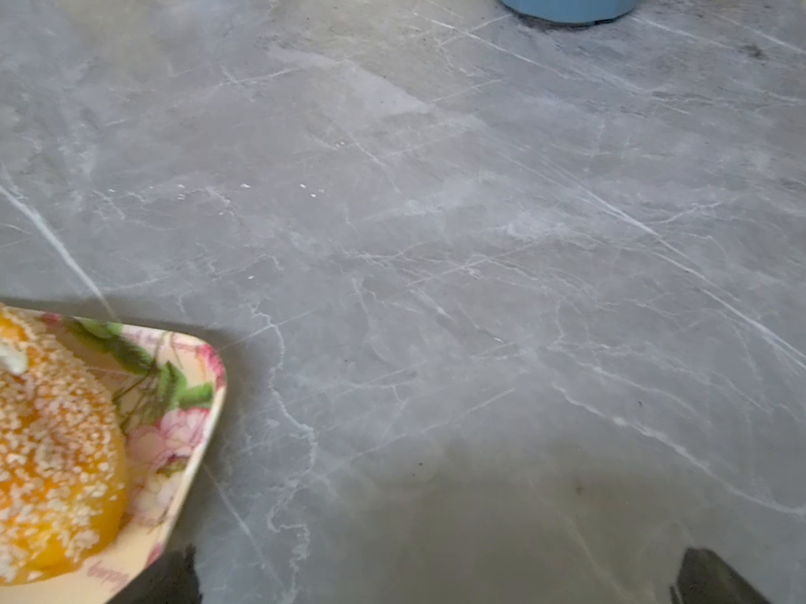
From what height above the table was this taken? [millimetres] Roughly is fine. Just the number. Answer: 168
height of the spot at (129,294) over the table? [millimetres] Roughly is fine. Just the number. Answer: 0
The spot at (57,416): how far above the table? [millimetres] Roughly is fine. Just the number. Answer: 34
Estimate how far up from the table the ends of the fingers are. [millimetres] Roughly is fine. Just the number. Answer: 63
